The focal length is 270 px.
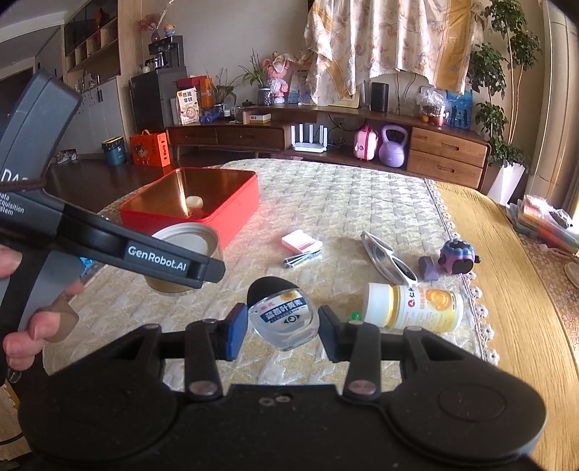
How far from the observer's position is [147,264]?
121mm

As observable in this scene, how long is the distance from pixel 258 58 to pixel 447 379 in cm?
227.1

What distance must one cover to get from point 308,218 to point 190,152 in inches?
89.29

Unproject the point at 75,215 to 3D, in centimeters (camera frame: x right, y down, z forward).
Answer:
(-9.8, -1.5, 9.8)

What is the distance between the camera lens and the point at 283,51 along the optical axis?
163.0 cm

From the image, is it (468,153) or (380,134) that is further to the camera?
(380,134)

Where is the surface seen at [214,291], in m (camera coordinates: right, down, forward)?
(-0.083, 0.052, 0.311)

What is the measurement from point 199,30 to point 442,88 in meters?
2.037

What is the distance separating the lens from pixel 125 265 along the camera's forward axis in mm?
114

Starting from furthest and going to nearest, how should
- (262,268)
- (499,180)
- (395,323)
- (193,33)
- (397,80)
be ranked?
(193,33)
(397,80)
(499,180)
(262,268)
(395,323)

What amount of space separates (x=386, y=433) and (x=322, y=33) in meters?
1.941

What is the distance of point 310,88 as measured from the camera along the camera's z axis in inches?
64.80

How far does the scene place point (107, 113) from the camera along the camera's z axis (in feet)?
7.427

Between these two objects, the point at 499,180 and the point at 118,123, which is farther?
the point at 118,123

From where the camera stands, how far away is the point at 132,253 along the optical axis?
0.377 feet

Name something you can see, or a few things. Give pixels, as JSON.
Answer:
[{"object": "small glass bottle", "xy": [286, 319]}]

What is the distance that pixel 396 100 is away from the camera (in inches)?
61.48

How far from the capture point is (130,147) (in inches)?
86.47
